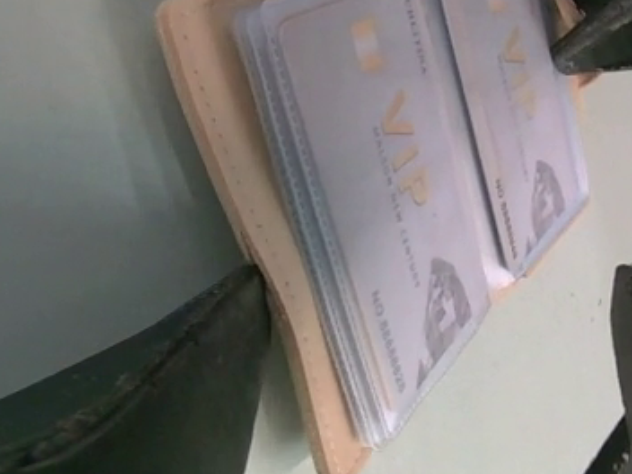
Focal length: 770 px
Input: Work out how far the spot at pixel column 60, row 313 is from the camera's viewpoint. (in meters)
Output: 0.13 meters.
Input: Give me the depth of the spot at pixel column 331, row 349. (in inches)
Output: It's roughly 6 inches from the lens.
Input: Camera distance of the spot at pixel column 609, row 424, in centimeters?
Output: 30 centimeters.
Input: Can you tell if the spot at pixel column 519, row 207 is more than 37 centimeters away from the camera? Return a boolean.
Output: False
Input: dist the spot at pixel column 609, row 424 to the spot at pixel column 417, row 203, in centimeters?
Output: 17 centimeters
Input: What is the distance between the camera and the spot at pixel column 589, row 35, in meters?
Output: About 0.22 meters.
